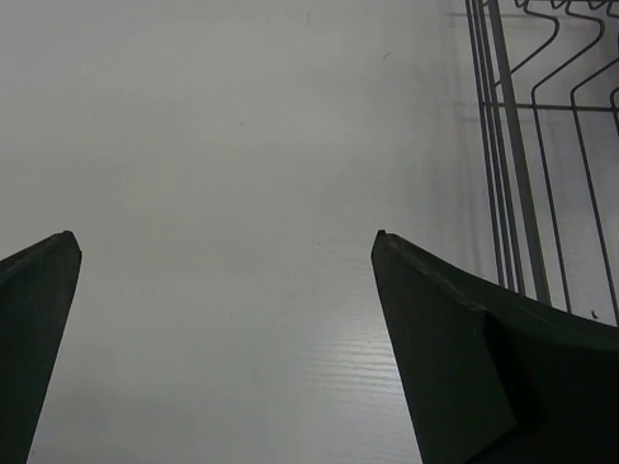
Euclidean distance to the rack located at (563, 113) from fingertips: 380 millimetres
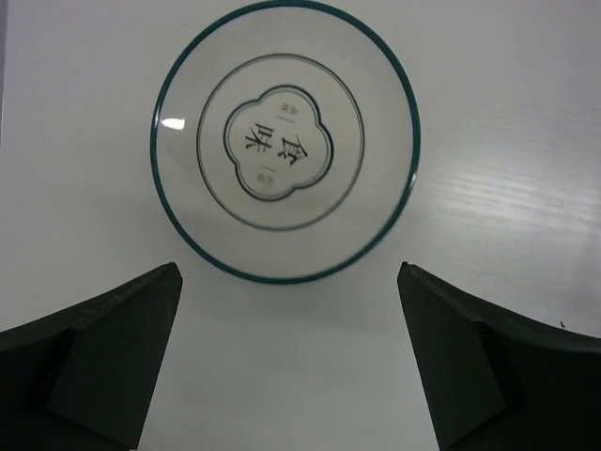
Euclidean distance to the plain pale plate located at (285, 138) from fingertips: 131 millimetres
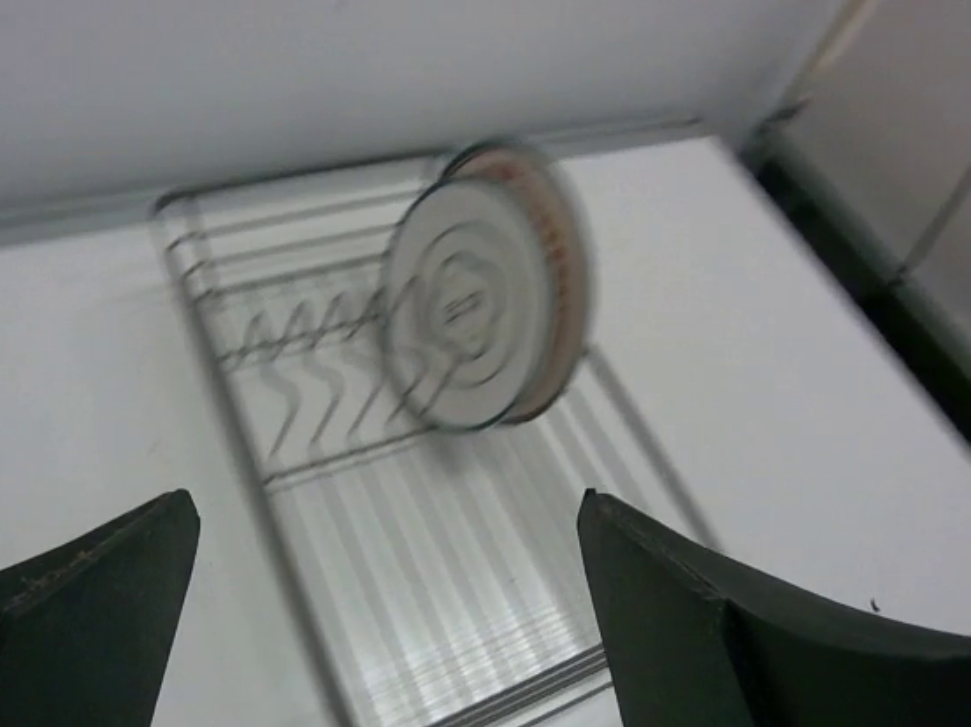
Euclidean distance to the rack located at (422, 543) from fingertips: 361 millimetres
